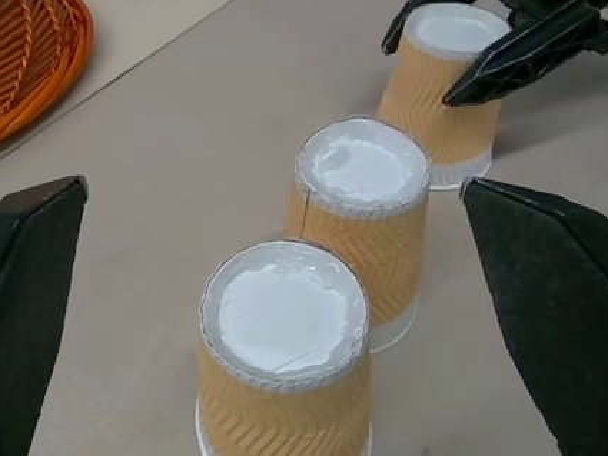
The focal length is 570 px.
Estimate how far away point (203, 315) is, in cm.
17.5
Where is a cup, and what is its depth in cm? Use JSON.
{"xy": [285, 398], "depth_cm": 16.0}
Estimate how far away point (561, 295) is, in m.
0.07
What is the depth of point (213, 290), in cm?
18.0
